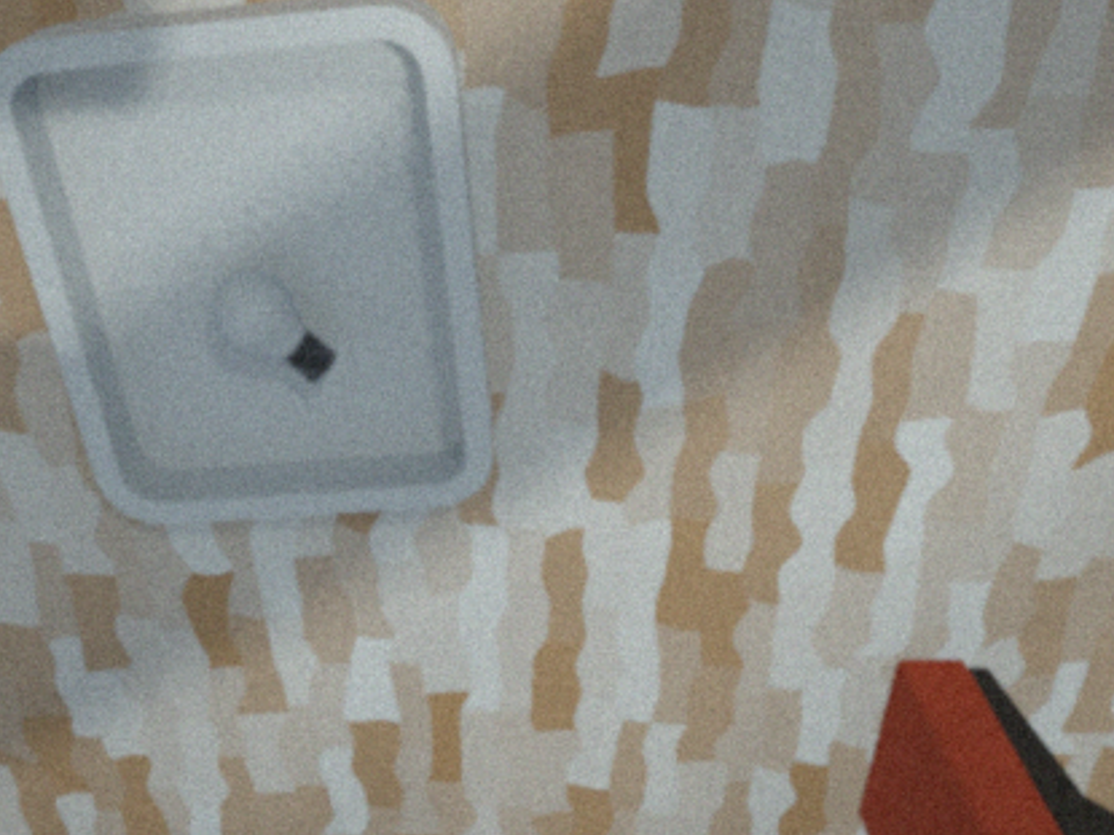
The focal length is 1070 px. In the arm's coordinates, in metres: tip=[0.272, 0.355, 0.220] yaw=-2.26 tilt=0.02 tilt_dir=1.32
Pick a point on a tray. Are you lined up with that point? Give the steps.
Tray: at (275, 200)
Where the gripper would land: (440, 192)
Gap right in the image ≈ -0.046 m
Gap up in the image ≈ -0.008 m
Image right, in the arm's axes = (cos(yaw), sin(yaw)) = (cos(-2.26), sin(-2.26)) = (-0.636, -0.772)
Image up, in the arm's axes = (-sin(yaw), cos(yaw)) = (0.772, -0.636)
Move = gap right * image right + gap up * image up = -0.046 * (-0.636, -0.772) + (-0.008) * (0.772, -0.636) = (0.023, 0.041) m
New position = tip + move = (0.272, 0.355) + (0.023, 0.041) = (0.295, 0.396) m
Length of the move = sqrt(0.023^2 + 0.041^2) = 0.047 m
Lined up (within 0.02 m)? 0.047 >= 0.02, so no
